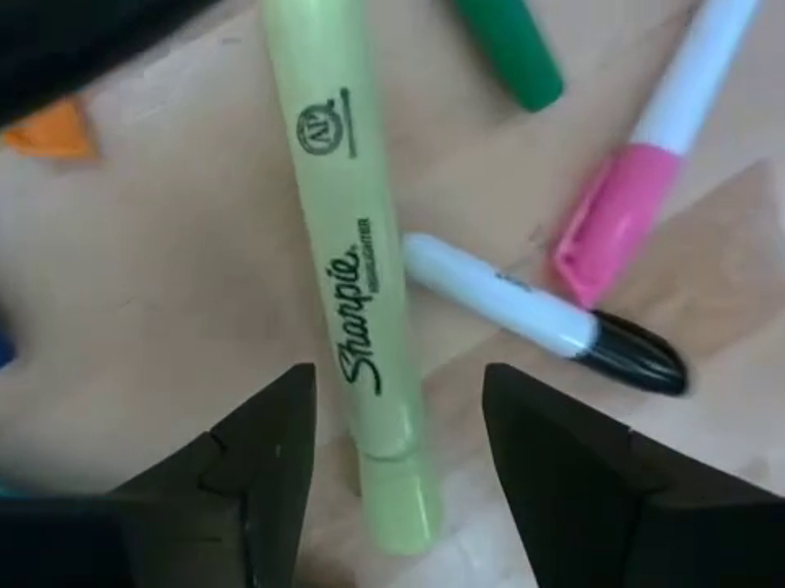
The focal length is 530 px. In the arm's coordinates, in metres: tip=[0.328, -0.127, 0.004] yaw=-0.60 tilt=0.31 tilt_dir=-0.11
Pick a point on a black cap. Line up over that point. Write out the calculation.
Black cap: at (638, 355)
Where the gripper would land: (405, 391)
Offset right in the image ~ 0.062 m
Offset up in the image ~ 0.001 m
Image right, in the arm's axes = (cos(yaw), sin(yaw)) = (cos(-0.60), sin(-0.60)) = (0.825, -0.565)
Image up, in the arm's axes = (-sin(yaw), cos(yaw)) = (0.565, 0.825)
Move = offset right * image right + offset up * image up = 0.062 * (0.825, -0.565) + 0.001 * (0.565, 0.825) = (0.052, -0.034) m
New position = tip + move = (0.328, -0.127) + (0.052, -0.034) = (0.380, -0.161) m
Distance to move = sqrt(0.052**2 + (-0.034)**2) = 0.062 m
Lined up already (within 0.02 m)? 0.062 >= 0.02, so no
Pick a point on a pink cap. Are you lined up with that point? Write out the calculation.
Pink cap: at (648, 164)
Where the gripper would land: (405, 391)
Offset right in the image ~ 0.056 m
Offset up in the image ~ 0.046 m
Image right, in the arm's axes = (cos(yaw), sin(yaw)) = (cos(-0.60), sin(-0.60)) = (0.825, -0.565)
Image up, in the arm's axes = (-sin(yaw), cos(yaw)) = (0.565, 0.825)
Move = offset right * image right + offset up * image up = 0.056 * (0.825, -0.565) + 0.046 * (0.565, 0.825) = (0.072, 0.006) m
New position = tip + move = (0.328, -0.127) + (0.072, 0.006) = (0.400, -0.121) m
Distance to move = sqrt(0.072**2 + 0.006**2) = 0.072 m
Lined up (within 0.02 m)? 0.072 >= 0.02, so no
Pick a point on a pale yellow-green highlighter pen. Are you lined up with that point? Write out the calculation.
Pale yellow-green highlighter pen: at (350, 278)
Where the gripper would land: (405, 391)
Offset right in the image ~ -0.012 m
Offset up in the image ~ 0.025 m
Image right, in the arm's axes = (cos(yaw), sin(yaw)) = (cos(-0.60), sin(-0.60)) = (0.825, -0.565)
Image up, in the arm's axes = (-sin(yaw), cos(yaw)) = (0.565, 0.825)
Move = offset right * image right + offset up * image up = -0.012 * (0.825, -0.565) + 0.025 * (0.565, 0.825) = (0.004, 0.027) m
New position = tip + move = (0.328, -0.127) + (0.004, 0.027) = (0.332, -0.100) m
Distance to move = sqrt(0.004**2 + 0.027**2) = 0.027 m
Lined up (within 0.02 m)? 0.027 >= 0.02, so no
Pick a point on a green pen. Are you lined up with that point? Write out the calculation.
Green pen: at (517, 51)
Where the gripper would land: (405, 391)
Offset right in the image ~ 0.023 m
Offset up in the image ~ 0.068 m
Image right, in the arm's axes = (cos(yaw), sin(yaw)) = (cos(-0.60), sin(-0.60)) = (0.825, -0.565)
Image up, in the arm's axes = (-sin(yaw), cos(yaw)) = (0.565, 0.825)
Move = offset right * image right + offset up * image up = 0.023 * (0.825, -0.565) + 0.068 * (0.565, 0.825) = (0.057, 0.043) m
New position = tip + move = (0.328, -0.127) + (0.057, 0.043) = (0.385, -0.084) m
Distance to move = sqrt(0.057**2 + 0.043**2) = 0.071 m
Lined up (within 0.02 m)? 0.071 >= 0.02, so no
